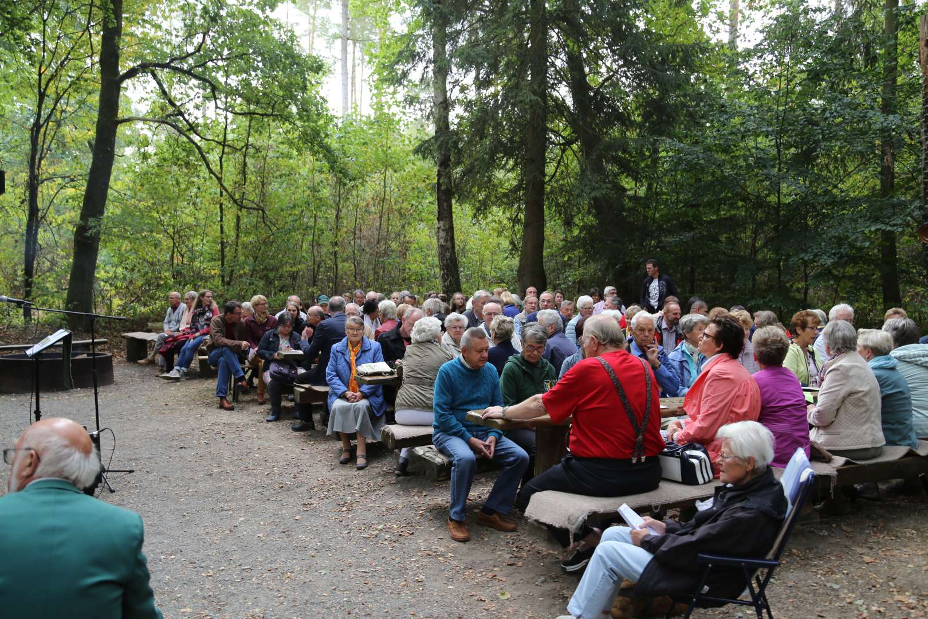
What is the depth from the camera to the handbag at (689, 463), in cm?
429.7
